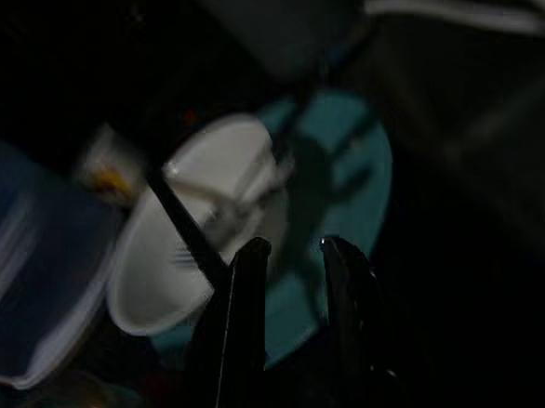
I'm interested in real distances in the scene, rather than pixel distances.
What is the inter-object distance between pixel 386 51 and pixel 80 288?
386mm

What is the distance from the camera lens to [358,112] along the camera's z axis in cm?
23.8

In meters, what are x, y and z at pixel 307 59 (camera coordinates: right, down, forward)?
(0.032, -0.133, 0.347)

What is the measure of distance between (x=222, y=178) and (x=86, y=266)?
20.8cm

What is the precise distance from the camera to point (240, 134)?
265 millimetres

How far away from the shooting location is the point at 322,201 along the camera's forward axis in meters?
0.237

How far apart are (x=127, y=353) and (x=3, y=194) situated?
0.690 feet

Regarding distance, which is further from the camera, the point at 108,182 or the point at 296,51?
the point at 108,182

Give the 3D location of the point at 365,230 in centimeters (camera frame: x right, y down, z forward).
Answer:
(4.6, 1.3, 18.8)

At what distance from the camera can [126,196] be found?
0.448 m

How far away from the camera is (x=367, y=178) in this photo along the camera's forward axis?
0.211m

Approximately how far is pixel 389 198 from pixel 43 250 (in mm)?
333

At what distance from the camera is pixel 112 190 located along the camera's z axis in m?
0.440

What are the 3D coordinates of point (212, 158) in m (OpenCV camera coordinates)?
(-0.046, -0.035, 0.291)

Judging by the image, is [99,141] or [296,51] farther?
[99,141]

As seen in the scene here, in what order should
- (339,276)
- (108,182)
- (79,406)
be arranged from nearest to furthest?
(339,276), (79,406), (108,182)

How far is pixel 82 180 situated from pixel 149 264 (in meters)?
0.203

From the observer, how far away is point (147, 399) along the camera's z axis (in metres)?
0.193

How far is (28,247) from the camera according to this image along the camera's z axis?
1.139ft

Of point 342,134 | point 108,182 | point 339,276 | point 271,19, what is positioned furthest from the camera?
point 108,182

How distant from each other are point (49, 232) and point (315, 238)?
0.938ft

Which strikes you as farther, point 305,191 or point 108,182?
point 108,182

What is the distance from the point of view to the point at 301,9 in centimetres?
31.6
